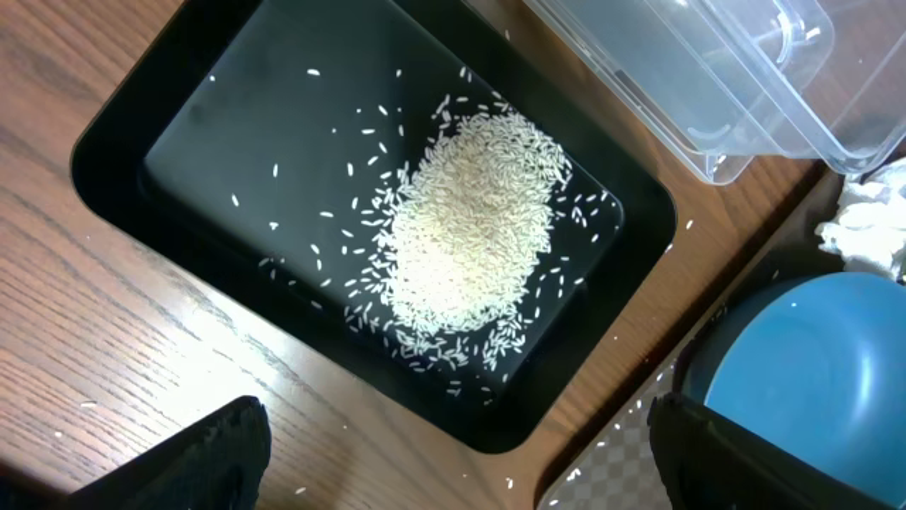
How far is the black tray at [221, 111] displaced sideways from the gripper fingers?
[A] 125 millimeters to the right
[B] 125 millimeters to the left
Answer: B
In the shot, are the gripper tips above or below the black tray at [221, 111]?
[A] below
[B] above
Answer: A
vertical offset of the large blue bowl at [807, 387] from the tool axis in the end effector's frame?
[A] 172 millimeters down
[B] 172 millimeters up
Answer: A
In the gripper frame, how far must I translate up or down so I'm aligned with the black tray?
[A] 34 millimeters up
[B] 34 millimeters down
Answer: A
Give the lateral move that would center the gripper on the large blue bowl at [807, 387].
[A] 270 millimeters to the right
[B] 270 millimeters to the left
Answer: A
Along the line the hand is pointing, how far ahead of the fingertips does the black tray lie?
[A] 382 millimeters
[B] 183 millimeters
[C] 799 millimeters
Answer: B
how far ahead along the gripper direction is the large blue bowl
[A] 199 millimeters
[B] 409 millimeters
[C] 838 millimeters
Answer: A
